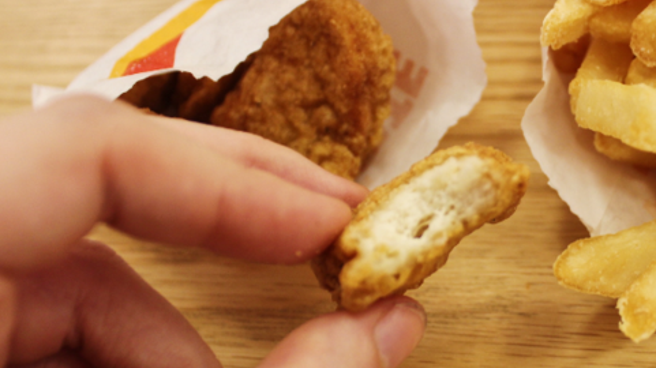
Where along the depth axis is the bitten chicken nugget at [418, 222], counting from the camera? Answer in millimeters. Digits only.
201
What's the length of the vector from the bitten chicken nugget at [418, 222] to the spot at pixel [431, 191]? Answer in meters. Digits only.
0.006
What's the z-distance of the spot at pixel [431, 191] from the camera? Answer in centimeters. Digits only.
20.2
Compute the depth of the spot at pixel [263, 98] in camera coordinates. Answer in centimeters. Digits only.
25.1
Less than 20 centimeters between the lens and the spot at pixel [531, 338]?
No.
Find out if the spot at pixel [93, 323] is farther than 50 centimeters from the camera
No.
